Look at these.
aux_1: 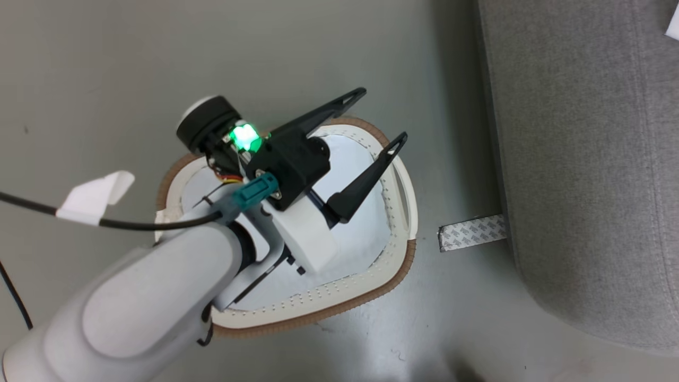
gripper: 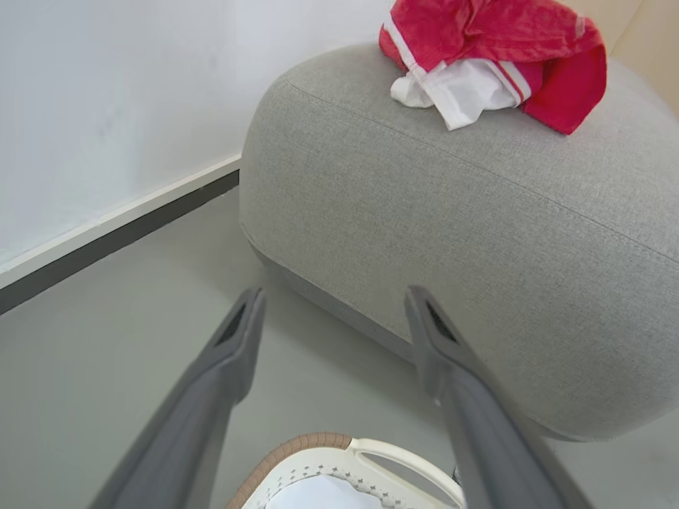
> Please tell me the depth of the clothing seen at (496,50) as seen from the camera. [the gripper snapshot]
31.5 cm.
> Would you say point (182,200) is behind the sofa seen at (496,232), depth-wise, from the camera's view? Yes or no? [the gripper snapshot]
Yes.
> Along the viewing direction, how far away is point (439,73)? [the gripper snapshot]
32.0 cm.
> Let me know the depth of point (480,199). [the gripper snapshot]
31.5 cm.
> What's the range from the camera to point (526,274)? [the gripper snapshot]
31.2 cm.
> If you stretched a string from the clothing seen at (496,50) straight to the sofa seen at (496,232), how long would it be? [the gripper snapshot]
16.4 cm.
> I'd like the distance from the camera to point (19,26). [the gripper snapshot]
33.0 cm.
